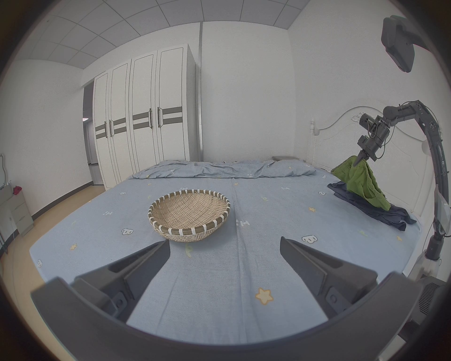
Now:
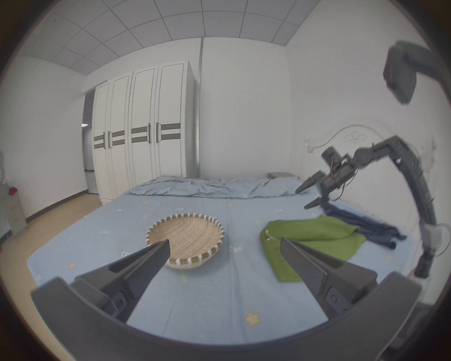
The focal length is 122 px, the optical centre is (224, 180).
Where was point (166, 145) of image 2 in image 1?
[168, 129]
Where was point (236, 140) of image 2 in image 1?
[239, 124]
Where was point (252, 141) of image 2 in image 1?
[256, 124]
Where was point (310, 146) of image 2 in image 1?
[315, 128]
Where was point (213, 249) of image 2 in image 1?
[218, 219]
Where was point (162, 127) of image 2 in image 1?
[163, 112]
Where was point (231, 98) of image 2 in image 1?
[233, 81]
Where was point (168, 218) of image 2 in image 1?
[172, 194]
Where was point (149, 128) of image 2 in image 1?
[150, 114]
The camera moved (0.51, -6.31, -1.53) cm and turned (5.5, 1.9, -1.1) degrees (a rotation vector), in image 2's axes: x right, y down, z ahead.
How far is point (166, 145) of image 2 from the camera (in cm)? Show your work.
Same point in image 1: (168, 129)
Lens distortion: too large to triangulate
Depth ≈ 132.0 cm
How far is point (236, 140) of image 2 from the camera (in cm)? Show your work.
Same point in image 1: (239, 124)
Lens distortion: small
Corrected for the turn = (239, 124) rotated by (-5.5, -1.9, 1.1) degrees = (235, 138)
Disparity in y = 138 − 140 = -2 px, too small to triangulate
Depth ≈ 184.9 cm
